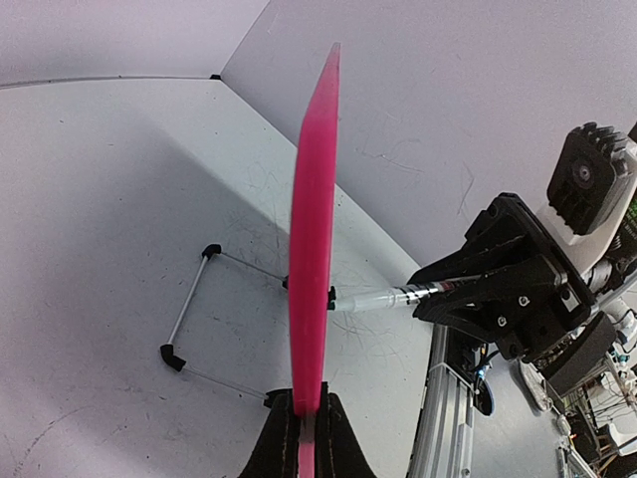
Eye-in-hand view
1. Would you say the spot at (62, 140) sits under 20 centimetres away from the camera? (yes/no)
No.
